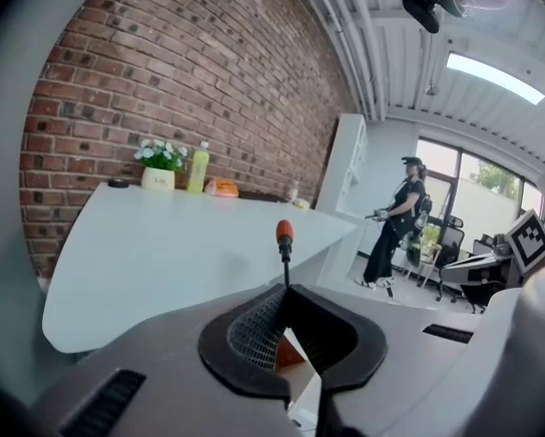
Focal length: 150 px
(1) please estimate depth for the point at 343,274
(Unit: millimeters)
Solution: I'd estimate 1559 millimeters.
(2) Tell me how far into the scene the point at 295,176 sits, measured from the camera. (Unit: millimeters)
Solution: Its depth is about 1308 millimeters.
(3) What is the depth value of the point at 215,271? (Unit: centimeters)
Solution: I'd say 19.2 centimeters.
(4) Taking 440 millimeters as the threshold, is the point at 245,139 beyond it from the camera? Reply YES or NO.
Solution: YES
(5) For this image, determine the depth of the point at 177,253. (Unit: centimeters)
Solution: Looks like 20.3 centimeters.
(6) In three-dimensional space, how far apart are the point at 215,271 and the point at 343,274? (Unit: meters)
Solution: Roughly 1.712 meters.
